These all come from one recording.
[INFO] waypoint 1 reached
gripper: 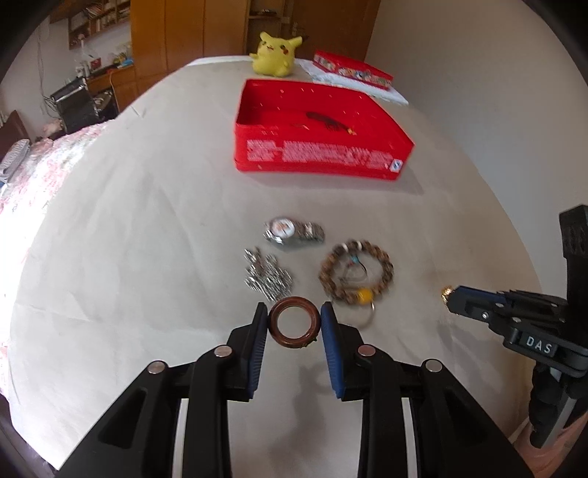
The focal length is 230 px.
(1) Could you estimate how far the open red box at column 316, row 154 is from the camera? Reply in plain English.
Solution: That's 26.8 centimetres.
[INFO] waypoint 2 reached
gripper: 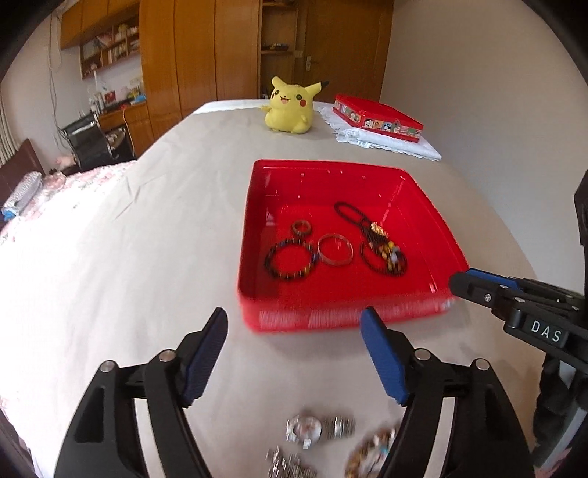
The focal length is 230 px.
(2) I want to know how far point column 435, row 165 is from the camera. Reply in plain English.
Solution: Roughly 53.6 centimetres from the viewpoint.
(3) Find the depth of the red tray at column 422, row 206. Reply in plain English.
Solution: Somewhere near 29.1 centimetres.
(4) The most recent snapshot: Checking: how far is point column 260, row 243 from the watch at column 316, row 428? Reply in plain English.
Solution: Roughly 22.7 centimetres.
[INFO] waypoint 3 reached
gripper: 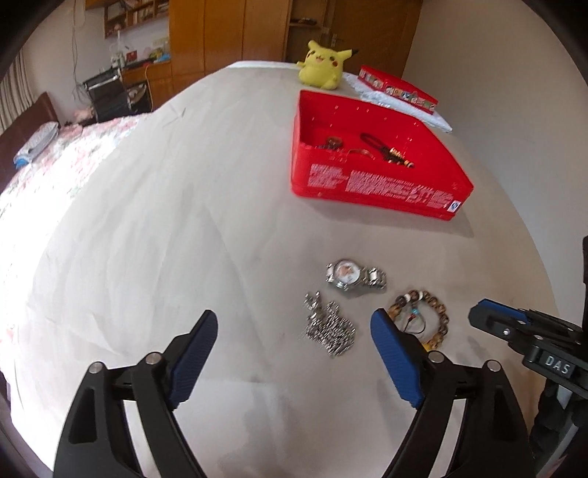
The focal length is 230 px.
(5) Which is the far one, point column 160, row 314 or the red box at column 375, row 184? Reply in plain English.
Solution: Looks like the red box at column 375, row 184.
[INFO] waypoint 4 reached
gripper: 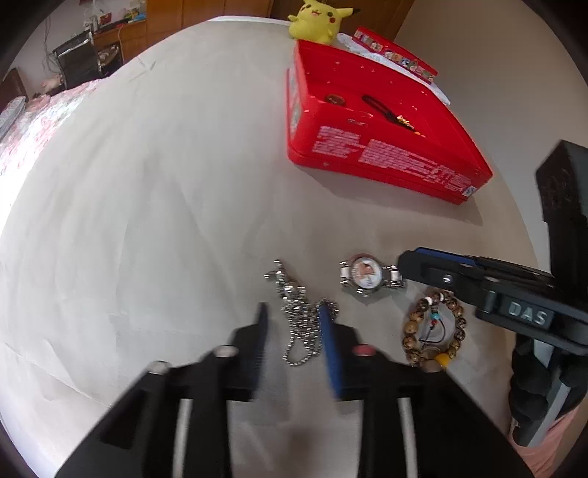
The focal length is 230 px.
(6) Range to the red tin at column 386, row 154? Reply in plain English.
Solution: Approximately 17.7 centimetres.
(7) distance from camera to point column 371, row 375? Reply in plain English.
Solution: The camera is 6.4 centimetres from point column 371, row 375.
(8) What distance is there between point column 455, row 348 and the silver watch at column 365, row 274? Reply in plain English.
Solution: Roughly 11.4 centimetres in a straight line.
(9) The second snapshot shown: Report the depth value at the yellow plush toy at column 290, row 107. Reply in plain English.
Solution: Somewhere near 48.3 centimetres.
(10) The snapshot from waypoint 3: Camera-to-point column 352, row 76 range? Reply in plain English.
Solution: The depth is 68.3 centimetres.
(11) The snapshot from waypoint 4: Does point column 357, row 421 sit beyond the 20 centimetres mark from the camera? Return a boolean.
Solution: False
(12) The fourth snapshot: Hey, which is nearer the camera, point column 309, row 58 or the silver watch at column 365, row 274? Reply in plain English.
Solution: That would be the silver watch at column 365, row 274.
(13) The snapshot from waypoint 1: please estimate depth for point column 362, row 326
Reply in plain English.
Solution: 18.9 centimetres, roughly.
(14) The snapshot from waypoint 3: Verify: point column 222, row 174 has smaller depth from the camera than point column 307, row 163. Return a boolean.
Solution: False
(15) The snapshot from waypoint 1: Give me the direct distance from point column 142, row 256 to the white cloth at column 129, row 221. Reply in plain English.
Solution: The distance is about 6.1 centimetres.
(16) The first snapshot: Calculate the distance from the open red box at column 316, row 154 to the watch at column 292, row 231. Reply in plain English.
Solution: My estimate is 11.4 centimetres.
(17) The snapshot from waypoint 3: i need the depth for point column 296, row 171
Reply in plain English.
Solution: Roughly 23.9 centimetres.
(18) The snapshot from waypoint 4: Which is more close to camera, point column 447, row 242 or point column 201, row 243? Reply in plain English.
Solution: It looks like point column 201, row 243 is nearer.
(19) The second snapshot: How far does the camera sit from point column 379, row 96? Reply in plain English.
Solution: It's about 207.4 centimetres away.
